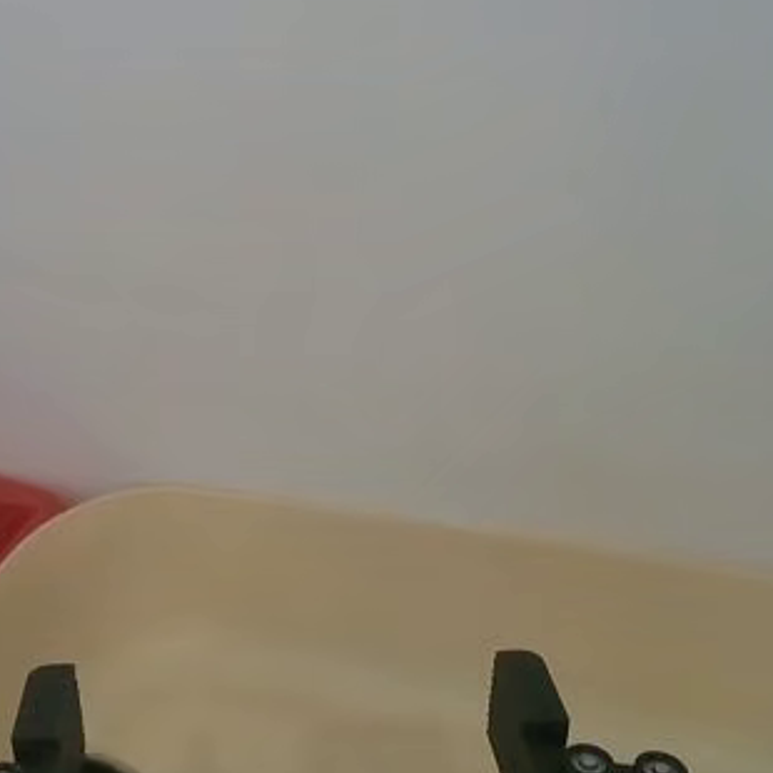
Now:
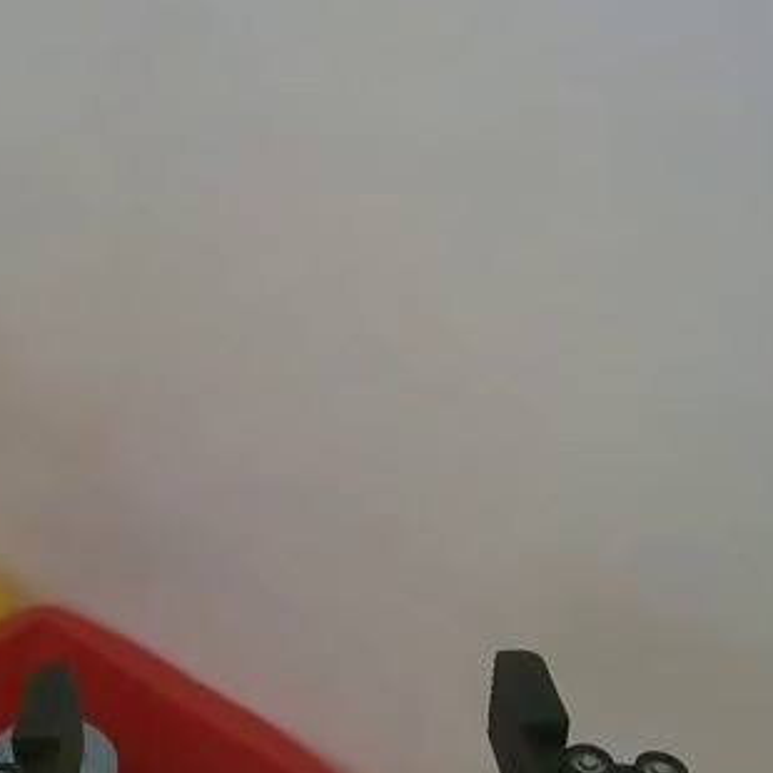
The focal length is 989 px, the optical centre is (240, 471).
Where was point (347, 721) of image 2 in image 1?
[38, 438]
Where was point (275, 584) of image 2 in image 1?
out of view
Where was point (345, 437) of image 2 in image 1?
out of view
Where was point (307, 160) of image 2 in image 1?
out of view
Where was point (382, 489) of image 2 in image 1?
out of view
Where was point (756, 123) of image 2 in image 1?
out of view
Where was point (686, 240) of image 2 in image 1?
out of view
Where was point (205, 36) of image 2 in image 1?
out of view
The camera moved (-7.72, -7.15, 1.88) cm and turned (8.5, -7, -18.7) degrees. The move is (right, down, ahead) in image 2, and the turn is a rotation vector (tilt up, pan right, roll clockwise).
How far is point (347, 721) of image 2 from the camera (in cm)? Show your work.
In image 1: (38, 438)
Lens distortion: small
Without the rotation = (38, 438) rotated by (-8.5, 7, 18.7) degrees = (157, 539)
Shift in x = 157 - 347 = -190 px
Pixels from centre = 157 - 240 = -83 px
Depth = (focal length * move right - pixels from centre * move ahead) / shift = (989 * (-7.72) - (-83) * 1.88) / (-190) = (-7635.08 - (-156.04)) / (-190) = -7479.04 / (-190) = 39.4 cm
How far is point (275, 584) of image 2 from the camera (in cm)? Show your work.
In image 1: out of view, so can't triangulate
Estimated depth ~ 39.2 cm
